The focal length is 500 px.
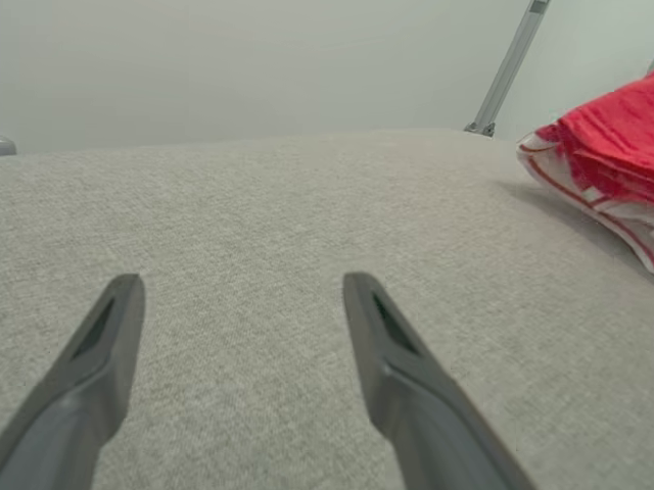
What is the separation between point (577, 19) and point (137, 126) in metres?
0.992

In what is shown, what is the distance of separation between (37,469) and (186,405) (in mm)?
74

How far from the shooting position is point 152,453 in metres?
0.115

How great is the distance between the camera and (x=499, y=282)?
24.7cm

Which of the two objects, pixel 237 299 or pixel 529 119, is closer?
pixel 237 299

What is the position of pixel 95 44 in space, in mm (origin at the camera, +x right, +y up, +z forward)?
(-252, 221, 521)

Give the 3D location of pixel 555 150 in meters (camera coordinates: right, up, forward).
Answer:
(0.146, 0.061, 0.347)

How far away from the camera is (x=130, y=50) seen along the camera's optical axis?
1.811 feet

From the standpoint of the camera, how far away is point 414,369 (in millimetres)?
83

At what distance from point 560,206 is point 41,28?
0.503 m

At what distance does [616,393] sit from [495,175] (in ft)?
0.802

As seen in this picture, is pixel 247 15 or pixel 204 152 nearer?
pixel 204 152

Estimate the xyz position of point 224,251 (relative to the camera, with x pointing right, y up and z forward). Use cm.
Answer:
(-4.2, -0.3, 20.3)

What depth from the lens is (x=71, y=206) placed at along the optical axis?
204 mm

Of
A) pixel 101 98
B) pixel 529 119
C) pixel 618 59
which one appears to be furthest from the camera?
pixel 529 119

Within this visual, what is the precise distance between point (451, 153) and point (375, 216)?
0.654 ft

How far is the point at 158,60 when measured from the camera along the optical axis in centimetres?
58.2

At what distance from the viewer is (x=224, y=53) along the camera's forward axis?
25.19 inches

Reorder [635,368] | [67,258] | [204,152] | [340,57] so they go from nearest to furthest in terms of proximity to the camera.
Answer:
[67,258] < [635,368] < [204,152] < [340,57]

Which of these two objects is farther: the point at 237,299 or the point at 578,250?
the point at 578,250

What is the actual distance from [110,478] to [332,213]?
0.592ft

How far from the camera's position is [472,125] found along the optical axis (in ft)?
3.745

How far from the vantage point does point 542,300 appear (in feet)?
0.798
